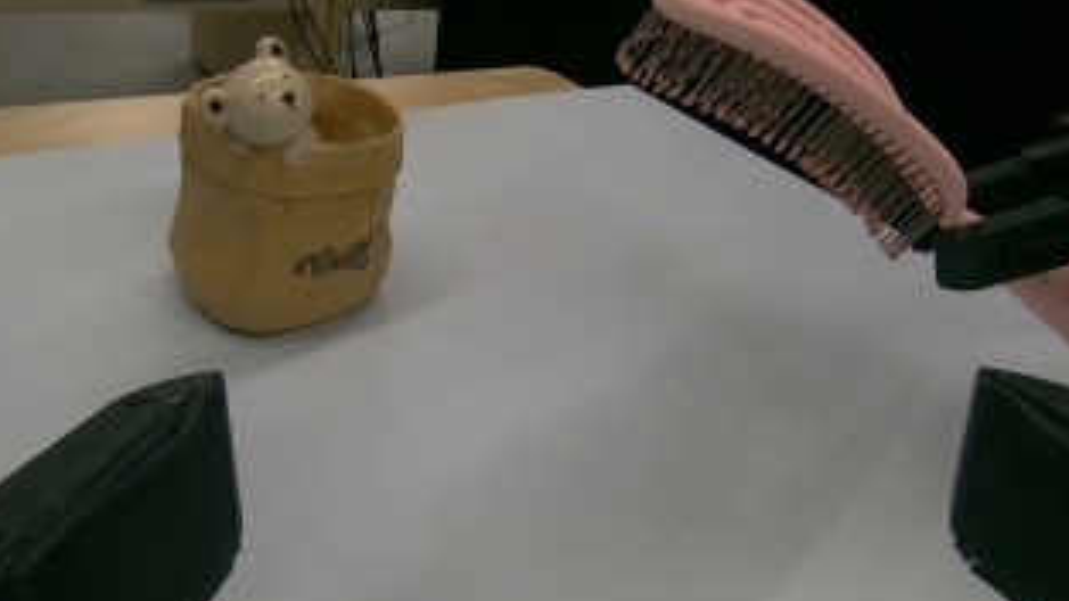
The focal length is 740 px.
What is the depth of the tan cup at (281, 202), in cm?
26.0
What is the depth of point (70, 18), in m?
1.992
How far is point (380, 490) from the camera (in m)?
0.240
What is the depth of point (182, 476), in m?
0.077
